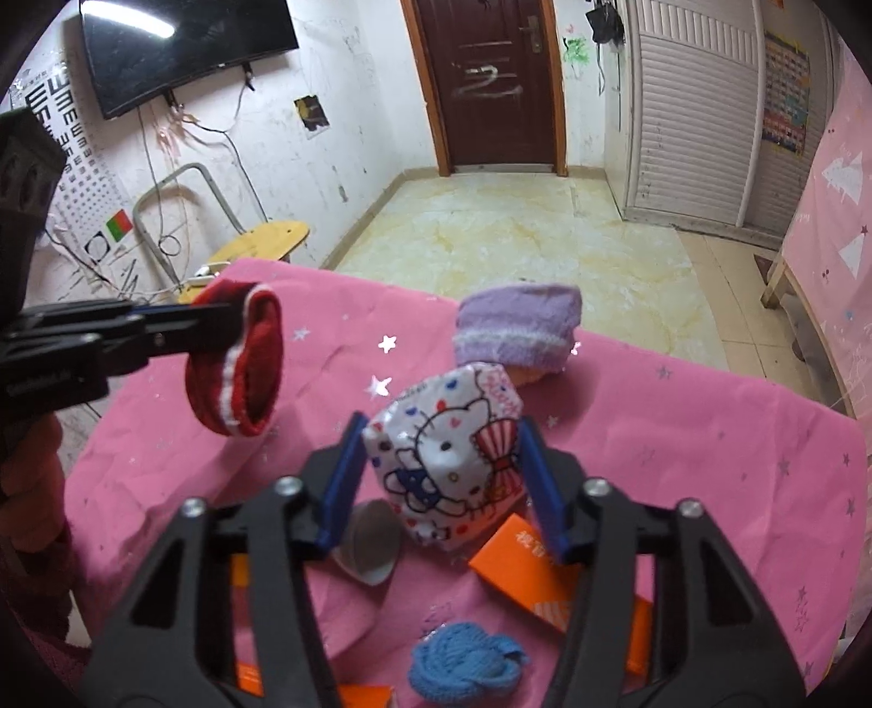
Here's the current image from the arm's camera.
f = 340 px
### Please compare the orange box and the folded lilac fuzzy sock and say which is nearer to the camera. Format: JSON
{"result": "orange box"}

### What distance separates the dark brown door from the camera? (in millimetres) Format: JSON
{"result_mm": 1652}

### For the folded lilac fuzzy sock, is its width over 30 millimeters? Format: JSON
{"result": true}

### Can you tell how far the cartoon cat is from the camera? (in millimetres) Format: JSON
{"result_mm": 102}

